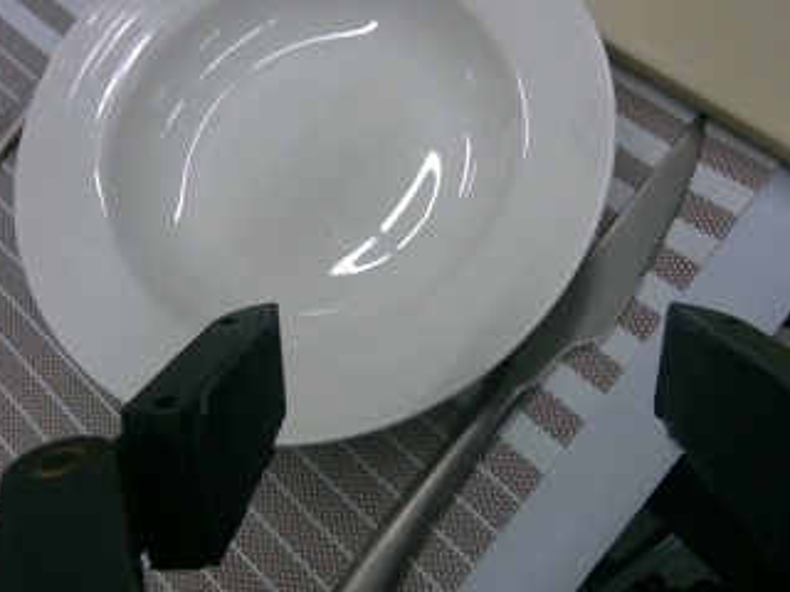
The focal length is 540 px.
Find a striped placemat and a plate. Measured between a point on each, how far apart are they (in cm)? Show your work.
Striped placemat: at (1, 395), depth: about 21.5 cm
Plate: at (327, 156), depth: about 21.9 cm
Gap across the image: about 16.4 cm
Depth gap = 21.9 - 21.5 = 0.4 cm
Total distance = sqrt(gap across the image^2 + depth gap^2) = sqrt(16.4^2 + 0.4^2) = 16.4 cm
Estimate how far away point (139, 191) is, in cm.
20.7
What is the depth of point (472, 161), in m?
0.20
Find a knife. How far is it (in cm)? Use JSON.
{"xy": [578, 321], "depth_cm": 19.1}
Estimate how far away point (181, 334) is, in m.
0.18
